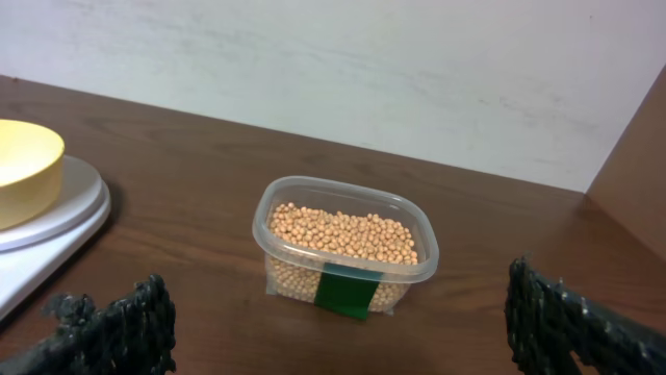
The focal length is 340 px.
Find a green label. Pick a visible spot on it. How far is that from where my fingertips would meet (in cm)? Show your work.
Where the fingertips would meet: pixel (329, 310), depth ≈ 9.5 cm
Green label: pixel (346, 293), depth ≈ 27.7 cm
Forward = object depth − fingertip depth = 27.7 − 9.5 = 18.2 cm
Right of the fingertips ≈ 1.3 cm
Down from the fingertips ≈ 5.3 cm
Straight-line distance = √(forward² + right² + down²) = √(18.2² + 1.3² + 5.3²) = 19.0 cm
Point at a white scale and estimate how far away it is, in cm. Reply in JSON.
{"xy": [43, 241], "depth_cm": 26.9}
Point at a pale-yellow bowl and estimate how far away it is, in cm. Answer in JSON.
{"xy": [31, 144], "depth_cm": 30.1}
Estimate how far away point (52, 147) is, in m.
0.290
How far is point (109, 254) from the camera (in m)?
0.303
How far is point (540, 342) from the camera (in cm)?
7.2
